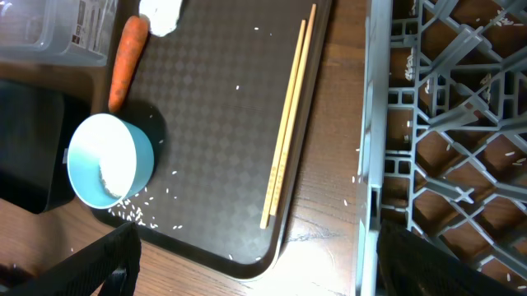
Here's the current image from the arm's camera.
Estimate depth: the small cup at (107, 139).
(A) 1.358 meters
(B) 2.597 meters
(C) 0.710 meters
(D) 0.371 meters
D

How far is the small cup at (107, 139) away from the carrot at (134, 35)?
(A) 0.036 meters
(B) 0.058 meters
(C) 0.146 meters
(D) 0.092 meters
C

I want to know how far the carrot at (134, 35) is from the camera.
(A) 0.353 meters
(B) 0.036 meters
(C) 0.165 meters
(D) 0.077 meters
A

How wide do my fingers need to spread to hold the small cup at (107, 139)?
(A) 0.120 meters
(B) 0.247 meters
(C) 1.052 meters
(D) 0.510 meters
A

